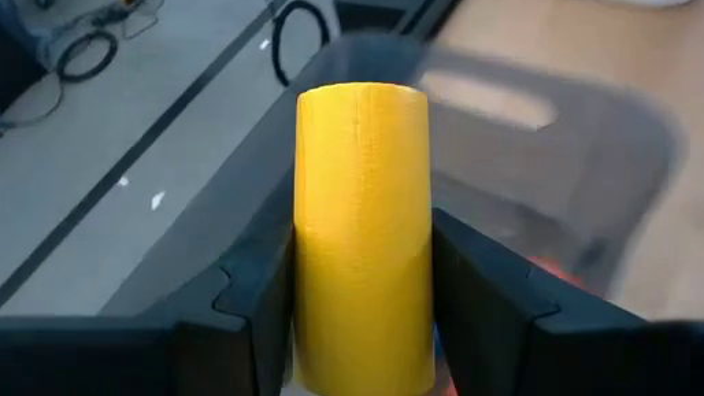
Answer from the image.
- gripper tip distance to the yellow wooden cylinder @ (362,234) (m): 0.026
